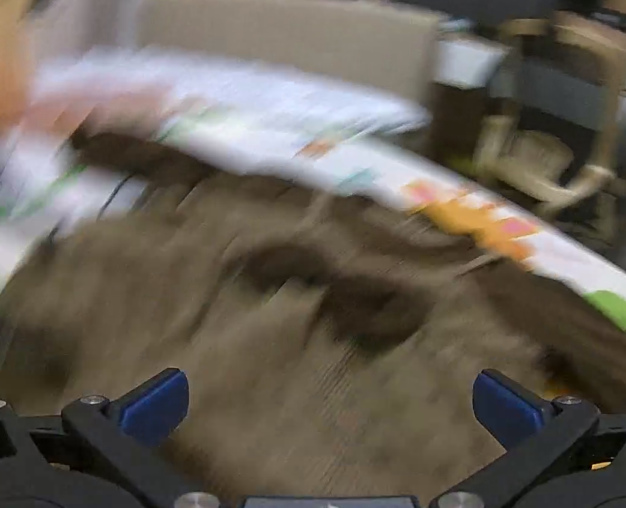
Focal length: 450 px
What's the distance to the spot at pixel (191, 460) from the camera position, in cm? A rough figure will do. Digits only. 19
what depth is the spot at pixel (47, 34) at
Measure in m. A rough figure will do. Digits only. 2.13
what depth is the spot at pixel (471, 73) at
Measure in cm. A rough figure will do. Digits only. 131
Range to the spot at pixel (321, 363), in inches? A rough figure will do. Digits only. 9
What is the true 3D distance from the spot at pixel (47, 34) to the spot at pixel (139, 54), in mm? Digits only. 959
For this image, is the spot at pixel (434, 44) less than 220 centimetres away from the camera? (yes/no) Yes.
